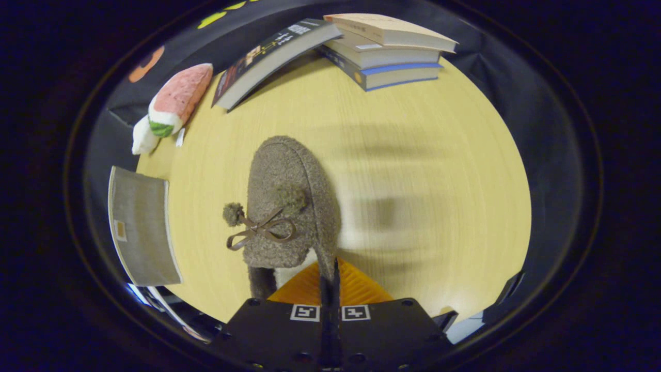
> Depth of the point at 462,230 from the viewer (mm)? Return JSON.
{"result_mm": 151}
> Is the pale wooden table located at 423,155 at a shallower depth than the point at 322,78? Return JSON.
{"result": true}
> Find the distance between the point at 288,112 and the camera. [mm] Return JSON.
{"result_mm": 215}
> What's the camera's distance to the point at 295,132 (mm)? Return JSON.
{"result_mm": 204}
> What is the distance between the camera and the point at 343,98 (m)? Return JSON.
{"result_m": 0.206}
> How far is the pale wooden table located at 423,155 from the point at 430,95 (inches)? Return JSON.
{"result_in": 5.3}
